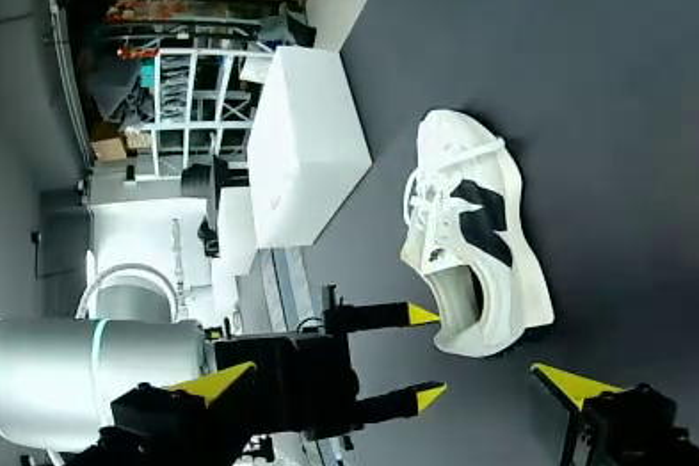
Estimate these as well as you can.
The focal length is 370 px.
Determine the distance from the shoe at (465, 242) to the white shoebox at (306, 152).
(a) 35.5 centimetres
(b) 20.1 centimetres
a

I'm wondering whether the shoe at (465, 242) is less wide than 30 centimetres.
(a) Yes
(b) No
a

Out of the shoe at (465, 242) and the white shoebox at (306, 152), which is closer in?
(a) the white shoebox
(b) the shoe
b

